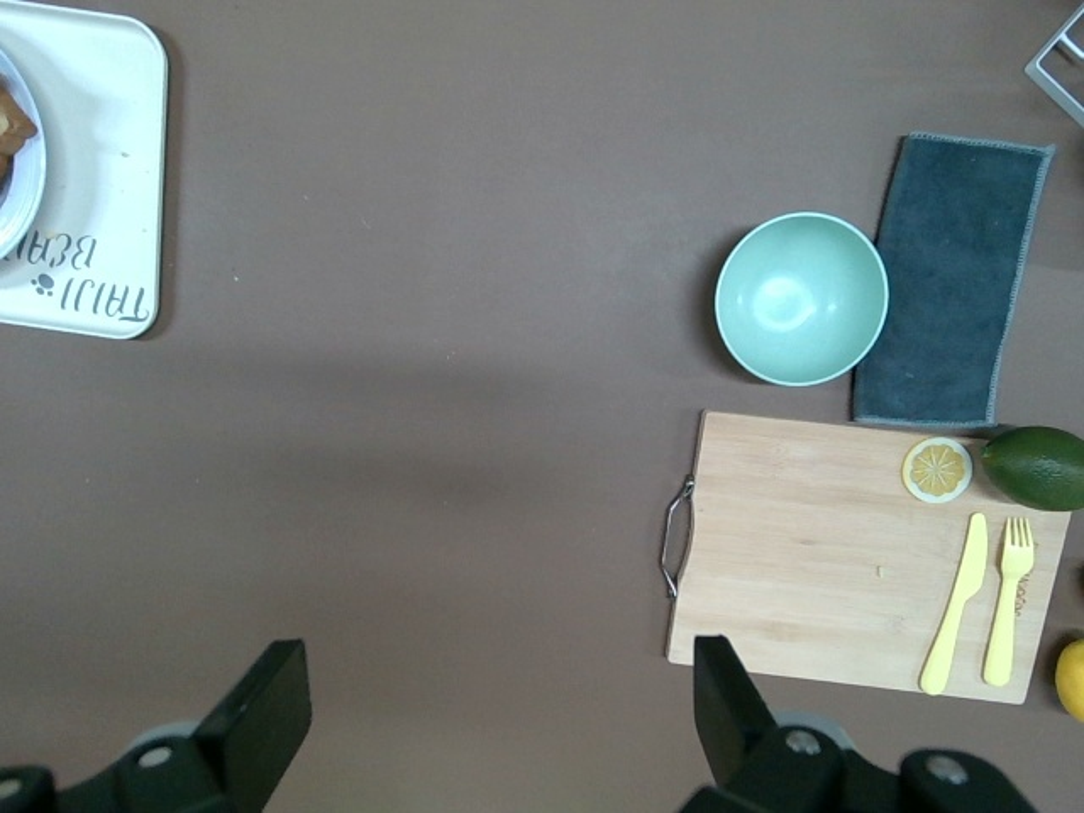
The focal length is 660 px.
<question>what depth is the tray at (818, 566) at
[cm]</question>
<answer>~58.2 cm</answer>
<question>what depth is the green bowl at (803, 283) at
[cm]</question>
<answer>~54.6 cm</answer>
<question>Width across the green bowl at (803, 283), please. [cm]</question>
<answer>~13.4 cm</answer>
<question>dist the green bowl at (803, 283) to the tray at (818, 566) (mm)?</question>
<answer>~250 mm</answer>
